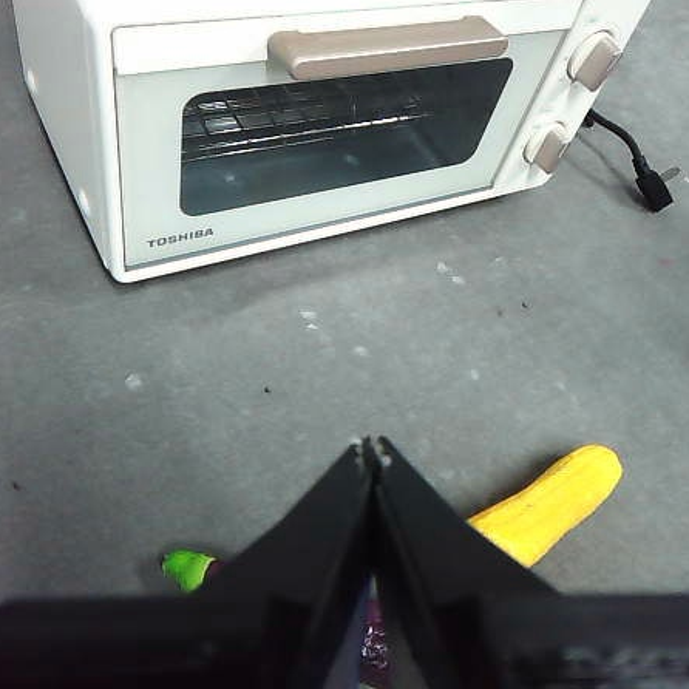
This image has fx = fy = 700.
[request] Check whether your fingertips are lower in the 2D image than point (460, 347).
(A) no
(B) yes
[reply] B
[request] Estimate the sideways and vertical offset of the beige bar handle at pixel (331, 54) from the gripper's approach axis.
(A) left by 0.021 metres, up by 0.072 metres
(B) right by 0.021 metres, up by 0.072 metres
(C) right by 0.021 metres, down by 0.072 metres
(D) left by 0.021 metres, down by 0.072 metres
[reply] A
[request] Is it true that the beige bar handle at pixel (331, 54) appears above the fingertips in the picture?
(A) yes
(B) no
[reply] A
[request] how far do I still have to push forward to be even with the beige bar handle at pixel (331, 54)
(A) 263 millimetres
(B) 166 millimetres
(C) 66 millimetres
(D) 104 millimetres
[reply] A
